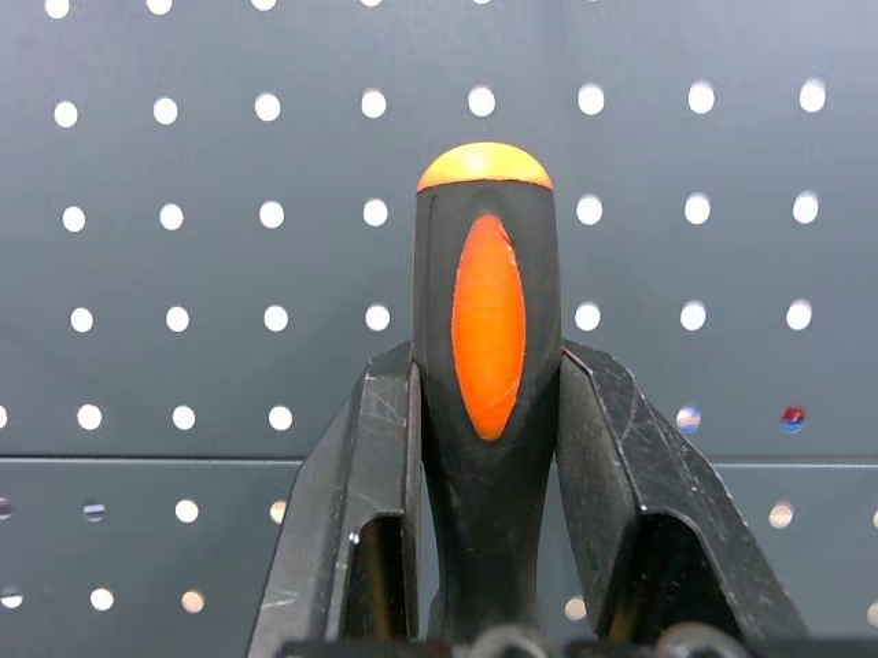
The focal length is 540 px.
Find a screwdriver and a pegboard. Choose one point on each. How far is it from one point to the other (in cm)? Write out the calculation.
Screwdriver: pixel (483, 314), depth ≈ 7.9 cm
Pegboard: pixel (207, 165), depth ≈ 13.6 cm
Difference in the image plane ≈ 7.6 cm
Depth difference = 13.6 - 7.9 = 5.7 cm
Straight-line distance = √(difference in the image plane² + depth difference²) = √(7.6² + 5.7²) = 9.5 cm
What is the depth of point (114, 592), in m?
0.143
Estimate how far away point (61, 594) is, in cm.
14.4
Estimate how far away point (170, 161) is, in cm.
13.7
